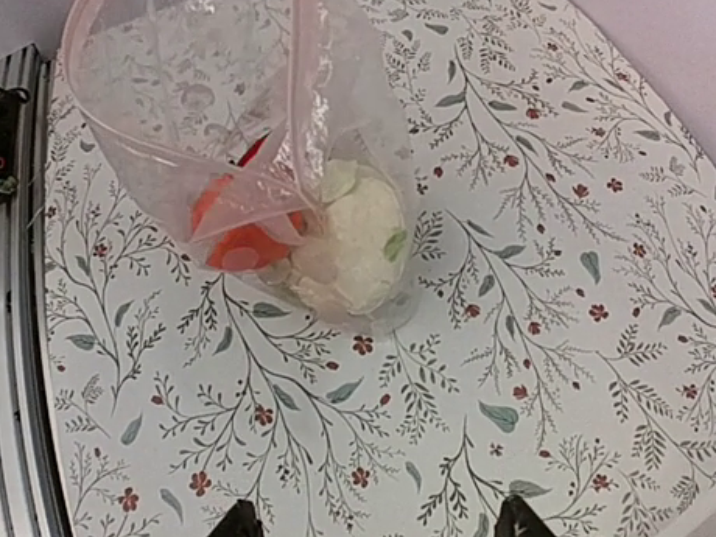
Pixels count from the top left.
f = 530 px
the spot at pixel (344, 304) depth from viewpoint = 392 millimetres
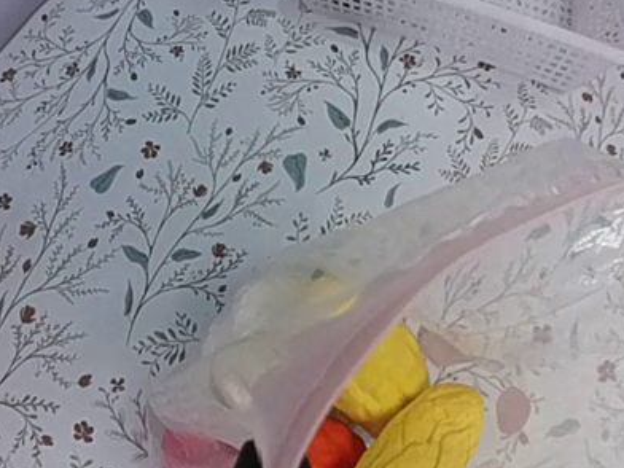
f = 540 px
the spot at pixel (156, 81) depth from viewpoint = 466 millimetres
